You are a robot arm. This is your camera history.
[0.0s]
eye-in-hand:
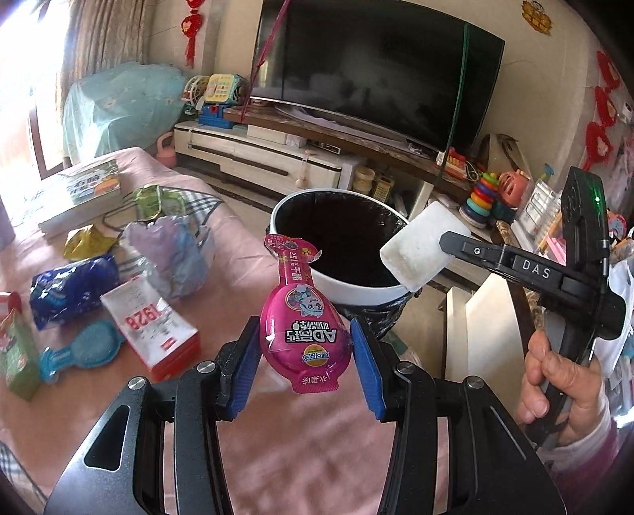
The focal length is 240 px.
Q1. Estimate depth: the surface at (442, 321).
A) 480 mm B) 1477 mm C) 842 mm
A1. C

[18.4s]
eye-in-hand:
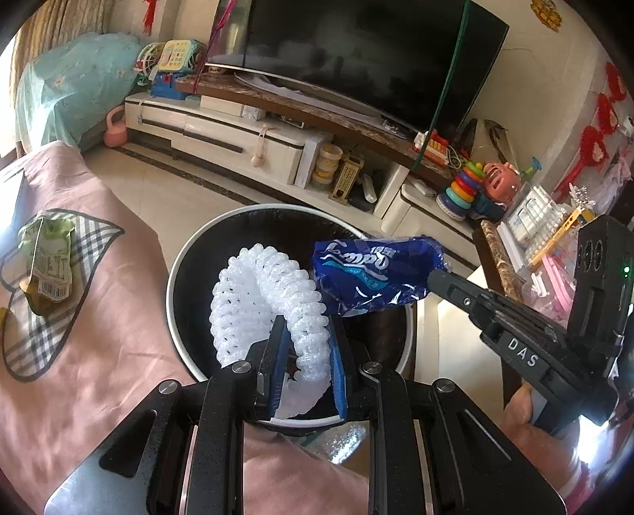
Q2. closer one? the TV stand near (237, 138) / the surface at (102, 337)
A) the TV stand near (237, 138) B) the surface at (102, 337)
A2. B

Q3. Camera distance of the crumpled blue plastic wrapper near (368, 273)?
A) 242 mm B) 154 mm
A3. B

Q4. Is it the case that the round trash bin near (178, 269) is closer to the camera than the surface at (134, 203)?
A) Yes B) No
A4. A

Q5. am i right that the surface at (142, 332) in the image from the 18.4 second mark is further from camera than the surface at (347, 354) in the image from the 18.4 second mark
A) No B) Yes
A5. B

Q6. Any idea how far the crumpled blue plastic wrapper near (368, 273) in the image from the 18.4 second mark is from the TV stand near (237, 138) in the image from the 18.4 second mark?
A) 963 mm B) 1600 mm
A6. A

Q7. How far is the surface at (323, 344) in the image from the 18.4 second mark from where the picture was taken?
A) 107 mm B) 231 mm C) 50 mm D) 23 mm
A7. A

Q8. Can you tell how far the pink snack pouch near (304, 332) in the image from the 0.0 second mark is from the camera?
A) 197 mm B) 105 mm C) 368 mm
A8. B

